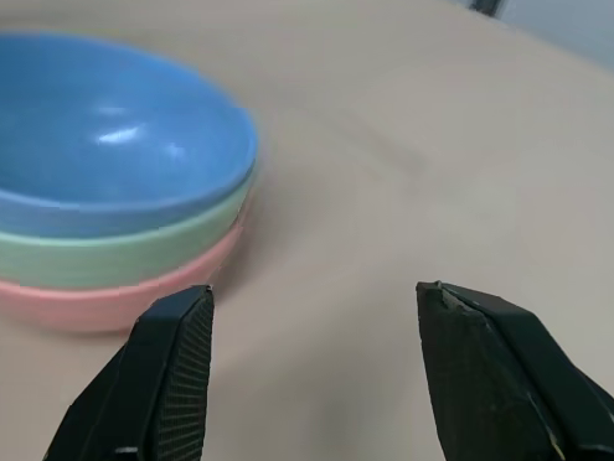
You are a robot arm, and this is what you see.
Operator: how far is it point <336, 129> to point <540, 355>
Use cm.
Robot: They're about 32.8 centimetres apart.
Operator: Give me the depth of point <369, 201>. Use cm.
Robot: I'd estimate 32.4 centimetres.
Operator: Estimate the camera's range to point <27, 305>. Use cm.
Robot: 16.5 centimetres, roughly.
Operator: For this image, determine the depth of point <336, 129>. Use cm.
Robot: It's about 38.2 centimetres away.
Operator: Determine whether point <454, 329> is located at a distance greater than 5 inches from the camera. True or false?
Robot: false
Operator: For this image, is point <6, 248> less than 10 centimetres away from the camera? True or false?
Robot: false
